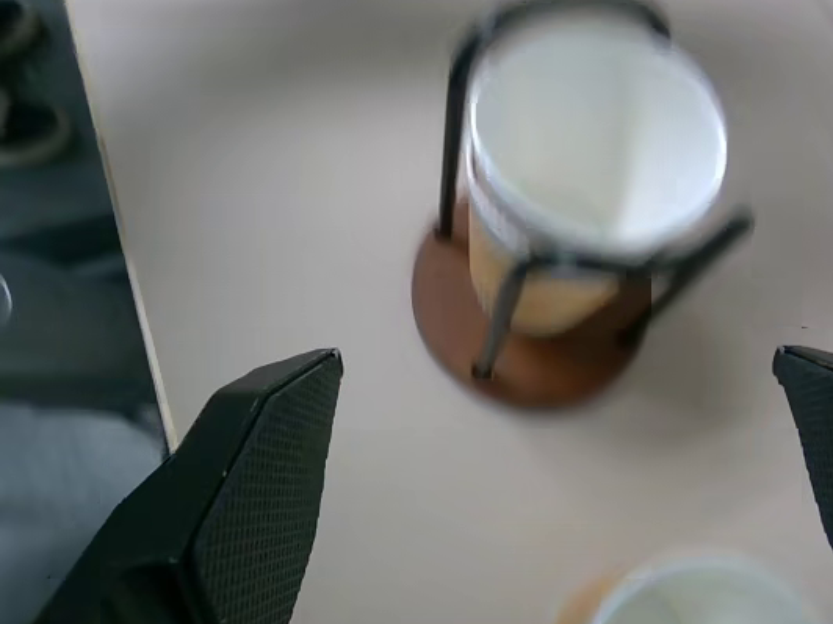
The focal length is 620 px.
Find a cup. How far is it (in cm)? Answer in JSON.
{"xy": [642, 161], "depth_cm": 19.8}
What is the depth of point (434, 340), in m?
0.26
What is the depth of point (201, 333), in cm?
25.9
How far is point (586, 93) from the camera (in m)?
0.19
